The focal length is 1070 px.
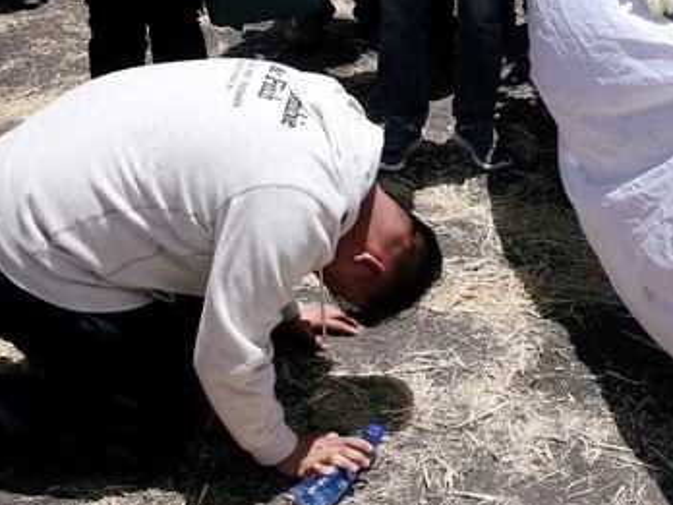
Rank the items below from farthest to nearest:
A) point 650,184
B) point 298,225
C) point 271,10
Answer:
point 271,10, point 650,184, point 298,225

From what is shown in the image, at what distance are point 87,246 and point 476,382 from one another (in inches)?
49.1

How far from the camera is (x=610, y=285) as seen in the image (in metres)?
3.64

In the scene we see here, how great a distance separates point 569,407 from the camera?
3094 millimetres

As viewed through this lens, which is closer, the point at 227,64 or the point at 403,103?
the point at 227,64

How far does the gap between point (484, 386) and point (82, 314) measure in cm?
119

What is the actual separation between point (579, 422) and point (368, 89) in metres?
2.42

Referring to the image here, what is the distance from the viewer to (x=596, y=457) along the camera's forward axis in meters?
2.91

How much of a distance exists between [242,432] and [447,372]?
0.83 meters

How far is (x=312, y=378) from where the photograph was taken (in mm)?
3264

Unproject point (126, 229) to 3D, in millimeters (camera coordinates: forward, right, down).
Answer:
(2530, -467, -54)

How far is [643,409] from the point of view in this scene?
3.06 meters

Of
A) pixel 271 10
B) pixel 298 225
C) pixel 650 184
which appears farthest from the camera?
pixel 271 10

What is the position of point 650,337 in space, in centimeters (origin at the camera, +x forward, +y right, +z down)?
(324, 97, 27)

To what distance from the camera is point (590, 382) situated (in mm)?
3183

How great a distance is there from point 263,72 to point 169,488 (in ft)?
3.71

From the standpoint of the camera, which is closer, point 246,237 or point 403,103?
point 246,237

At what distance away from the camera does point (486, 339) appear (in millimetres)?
3393

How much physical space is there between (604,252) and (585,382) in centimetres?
40

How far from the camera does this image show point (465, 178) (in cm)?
429

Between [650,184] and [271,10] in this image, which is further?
[271,10]

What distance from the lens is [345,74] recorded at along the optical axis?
17.1 feet

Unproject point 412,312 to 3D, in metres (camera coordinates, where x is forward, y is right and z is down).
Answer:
(3.54, 0.25, 0.20)
